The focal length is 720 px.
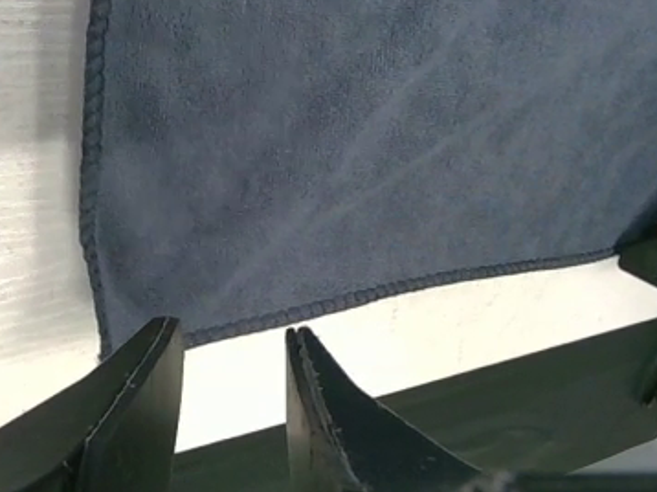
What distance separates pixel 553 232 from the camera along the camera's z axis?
317 millimetres

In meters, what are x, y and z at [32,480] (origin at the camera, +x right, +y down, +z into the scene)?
(-0.028, 0.023, 0.066)

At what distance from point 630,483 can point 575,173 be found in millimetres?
283

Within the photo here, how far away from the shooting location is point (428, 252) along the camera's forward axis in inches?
11.33

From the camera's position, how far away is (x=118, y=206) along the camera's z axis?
0.202m

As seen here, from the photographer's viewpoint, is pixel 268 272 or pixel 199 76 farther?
pixel 268 272

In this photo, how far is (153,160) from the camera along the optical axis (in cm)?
20.0

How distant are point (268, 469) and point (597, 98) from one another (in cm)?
20.2

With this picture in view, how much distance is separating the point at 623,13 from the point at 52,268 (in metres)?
0.207

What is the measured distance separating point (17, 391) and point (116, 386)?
5.58 inches

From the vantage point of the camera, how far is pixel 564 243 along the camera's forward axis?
32.5cm

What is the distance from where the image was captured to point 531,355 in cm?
37.7

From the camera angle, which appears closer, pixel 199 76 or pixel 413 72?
pixel 199 76

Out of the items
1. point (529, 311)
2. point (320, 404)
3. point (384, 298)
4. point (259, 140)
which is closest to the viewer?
point (320, 404)

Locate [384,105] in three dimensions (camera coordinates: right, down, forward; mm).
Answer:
(17, -45, 233)

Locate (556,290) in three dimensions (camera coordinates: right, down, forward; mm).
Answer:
(108, 21, 354)

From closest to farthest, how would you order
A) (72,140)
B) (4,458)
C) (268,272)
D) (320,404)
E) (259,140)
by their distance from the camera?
(4,458)
(320,404)
(72,140)
(259,140)
(268,272)

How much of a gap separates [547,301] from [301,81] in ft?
0.644

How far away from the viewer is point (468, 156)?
26.6 cm

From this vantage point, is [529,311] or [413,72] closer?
[413,72]

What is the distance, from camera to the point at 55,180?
18.9cm

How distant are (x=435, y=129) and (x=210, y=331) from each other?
0.104 metres

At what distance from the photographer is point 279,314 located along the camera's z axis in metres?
0.263
